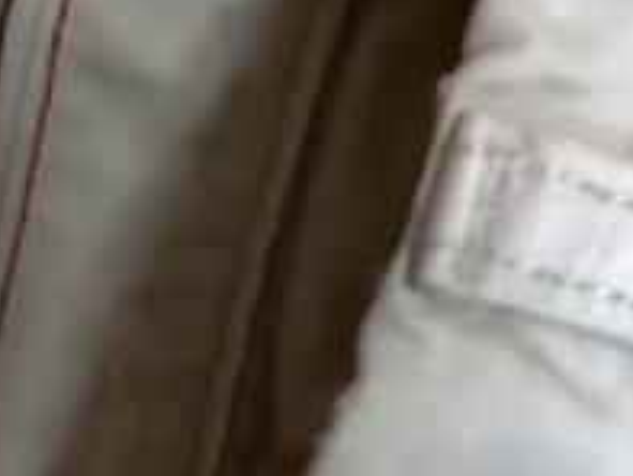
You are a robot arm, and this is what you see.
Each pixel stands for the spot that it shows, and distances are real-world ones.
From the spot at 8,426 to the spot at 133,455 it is 17 mm.
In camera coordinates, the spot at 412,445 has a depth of 88 mm.
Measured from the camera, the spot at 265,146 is 139 mm away.
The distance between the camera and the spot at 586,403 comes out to 90 mm.
